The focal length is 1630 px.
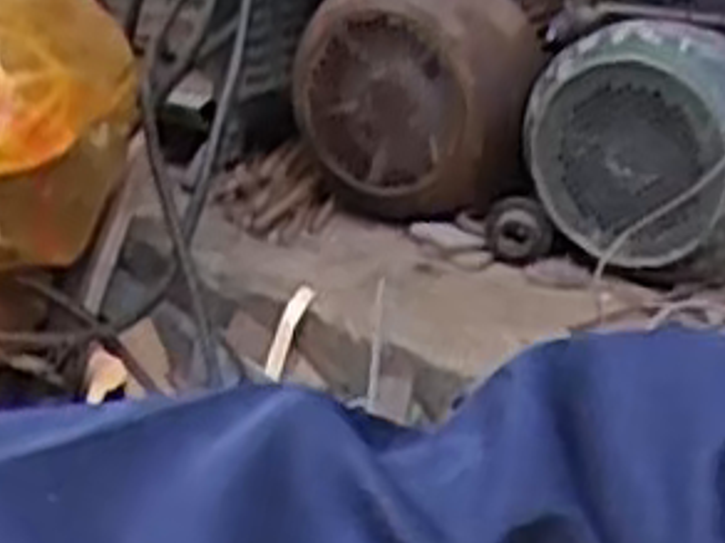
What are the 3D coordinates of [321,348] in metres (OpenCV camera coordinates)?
(-0.040, 0.075, 1.582)

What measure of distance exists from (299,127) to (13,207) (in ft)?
1.704

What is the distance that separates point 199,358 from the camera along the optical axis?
1565 mm

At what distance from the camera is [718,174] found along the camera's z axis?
1549mm

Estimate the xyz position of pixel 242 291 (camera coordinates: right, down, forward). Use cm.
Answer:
(-12.3, 2.1, 166.2)

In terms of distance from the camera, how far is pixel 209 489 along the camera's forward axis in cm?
30.8

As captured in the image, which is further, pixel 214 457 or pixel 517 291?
pixel 517 291

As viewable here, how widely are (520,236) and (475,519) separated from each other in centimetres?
142.3

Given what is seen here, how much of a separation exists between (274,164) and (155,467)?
5.206ft

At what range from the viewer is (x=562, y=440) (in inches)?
12.18

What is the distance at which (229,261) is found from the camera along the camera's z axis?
1.687 meters

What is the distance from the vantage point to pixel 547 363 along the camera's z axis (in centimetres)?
33.4

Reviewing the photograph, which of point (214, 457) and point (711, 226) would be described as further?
point (711, 226)

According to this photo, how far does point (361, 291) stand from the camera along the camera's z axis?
5.117 ft

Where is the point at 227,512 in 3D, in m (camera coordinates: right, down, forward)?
(-0.025, 0.045, 0.302)

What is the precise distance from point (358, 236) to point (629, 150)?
0.337 meters

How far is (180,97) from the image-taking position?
1895 mm

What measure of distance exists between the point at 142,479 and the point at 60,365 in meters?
1.109

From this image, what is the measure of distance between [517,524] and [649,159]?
136.2cm

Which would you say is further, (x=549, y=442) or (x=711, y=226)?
(x=711, y=226)

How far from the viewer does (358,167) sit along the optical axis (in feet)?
6.064
